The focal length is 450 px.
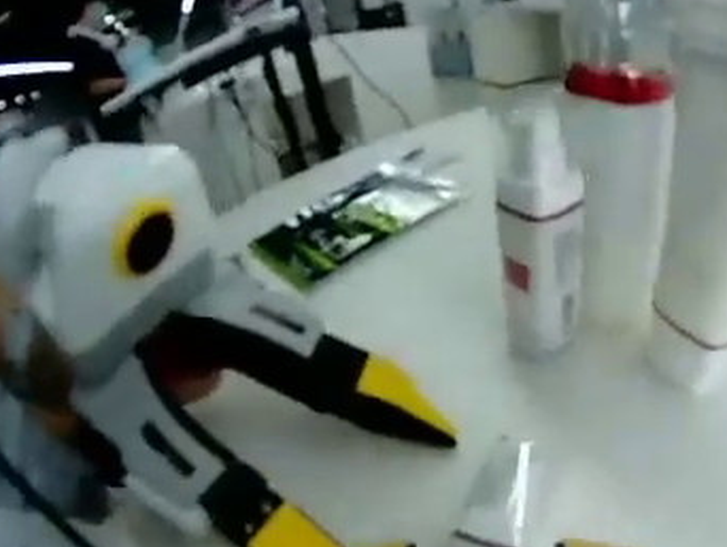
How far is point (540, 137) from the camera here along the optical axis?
5.50 inches

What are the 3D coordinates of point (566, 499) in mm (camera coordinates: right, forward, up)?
(75, 141, -86)

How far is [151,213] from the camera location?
134 mm

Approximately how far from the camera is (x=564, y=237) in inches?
6.17

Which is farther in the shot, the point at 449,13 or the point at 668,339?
the point at 449,13

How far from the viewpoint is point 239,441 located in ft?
0.704

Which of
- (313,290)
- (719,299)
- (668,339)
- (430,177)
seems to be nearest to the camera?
(719,299)

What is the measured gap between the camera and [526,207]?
0.497ft

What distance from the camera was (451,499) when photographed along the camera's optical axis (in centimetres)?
15.7

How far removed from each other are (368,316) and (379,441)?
0.292 ft

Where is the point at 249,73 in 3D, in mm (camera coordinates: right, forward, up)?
(-501, 1657, 811)

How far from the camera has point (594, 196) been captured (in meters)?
0.164

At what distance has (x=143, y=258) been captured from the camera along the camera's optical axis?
13.8 cm

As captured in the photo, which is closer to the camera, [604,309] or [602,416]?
[602,416]

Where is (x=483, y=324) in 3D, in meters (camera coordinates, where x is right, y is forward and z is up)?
(0.064, 0.233, -0.027)

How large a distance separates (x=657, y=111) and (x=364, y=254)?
8.80 inches

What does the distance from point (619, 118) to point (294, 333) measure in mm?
152

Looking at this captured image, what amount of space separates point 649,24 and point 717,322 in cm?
11.8

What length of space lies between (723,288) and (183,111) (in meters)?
1.758

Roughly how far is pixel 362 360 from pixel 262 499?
71 mm

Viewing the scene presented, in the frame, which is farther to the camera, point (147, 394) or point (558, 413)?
point (558, 413)

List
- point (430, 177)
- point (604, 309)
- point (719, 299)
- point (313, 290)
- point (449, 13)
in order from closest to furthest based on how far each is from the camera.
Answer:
point (719, 299) < point (604, 309) < point (313, 290) < point (430, 177) < point (449, 13)

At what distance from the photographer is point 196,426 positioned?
14.5cm
